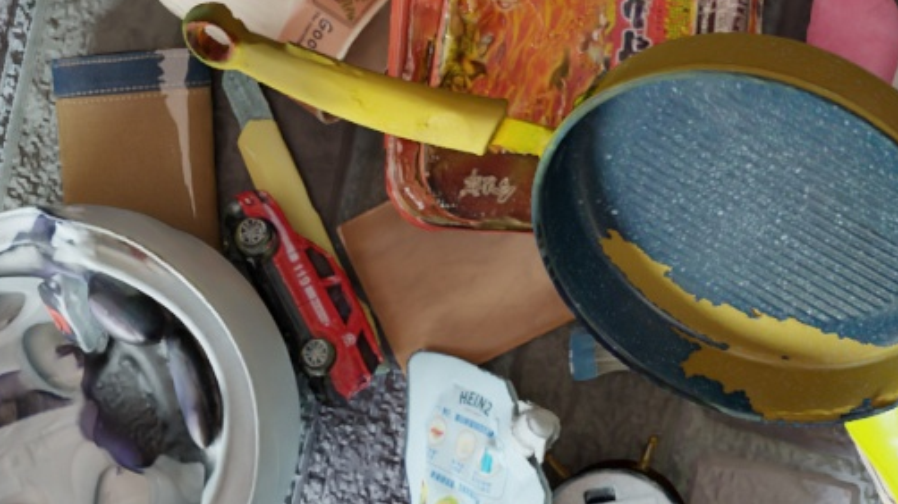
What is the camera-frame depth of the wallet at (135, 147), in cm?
87.8
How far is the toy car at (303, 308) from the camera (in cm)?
83.9
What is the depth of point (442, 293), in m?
0.851
